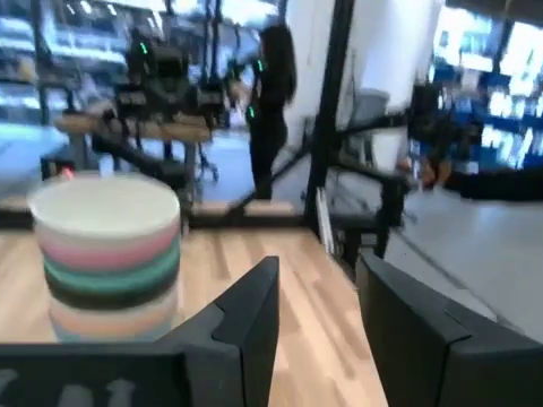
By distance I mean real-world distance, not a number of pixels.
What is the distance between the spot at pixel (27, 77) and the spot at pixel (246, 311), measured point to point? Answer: Just about 16.4 ft.
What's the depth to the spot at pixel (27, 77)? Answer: Roughly 13.4 ft from the viewpoint.
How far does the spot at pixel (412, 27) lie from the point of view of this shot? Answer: Looks like 13.2 ft.
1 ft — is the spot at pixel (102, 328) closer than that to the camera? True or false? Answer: False.
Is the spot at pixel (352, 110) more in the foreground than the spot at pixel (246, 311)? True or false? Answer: False.
